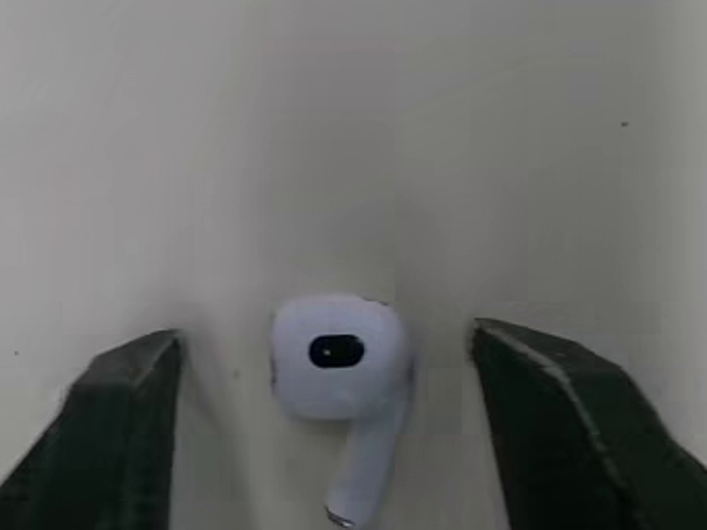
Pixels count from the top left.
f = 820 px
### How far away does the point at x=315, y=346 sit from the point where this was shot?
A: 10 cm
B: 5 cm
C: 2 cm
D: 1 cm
A

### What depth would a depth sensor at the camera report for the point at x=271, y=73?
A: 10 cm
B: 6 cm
A

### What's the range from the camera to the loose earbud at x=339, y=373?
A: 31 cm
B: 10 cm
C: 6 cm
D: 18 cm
B

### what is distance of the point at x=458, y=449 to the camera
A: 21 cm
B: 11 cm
B

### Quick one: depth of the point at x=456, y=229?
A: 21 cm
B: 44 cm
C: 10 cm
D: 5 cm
C

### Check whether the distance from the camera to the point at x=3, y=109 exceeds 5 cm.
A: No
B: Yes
B

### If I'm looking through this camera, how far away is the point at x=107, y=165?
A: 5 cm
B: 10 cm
B

